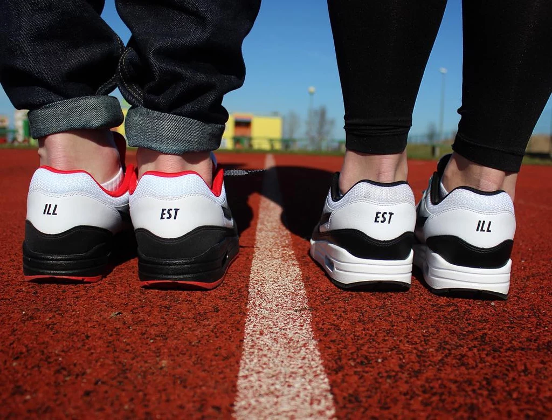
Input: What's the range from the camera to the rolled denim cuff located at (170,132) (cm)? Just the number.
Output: 49.3
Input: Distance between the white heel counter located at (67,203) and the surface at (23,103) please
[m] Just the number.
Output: 0.109
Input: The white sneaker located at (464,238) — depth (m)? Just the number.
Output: 0.500
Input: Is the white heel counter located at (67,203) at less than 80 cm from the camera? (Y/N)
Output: Y.
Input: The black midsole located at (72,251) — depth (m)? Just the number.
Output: 0.491
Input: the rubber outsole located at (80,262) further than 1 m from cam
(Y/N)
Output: N.
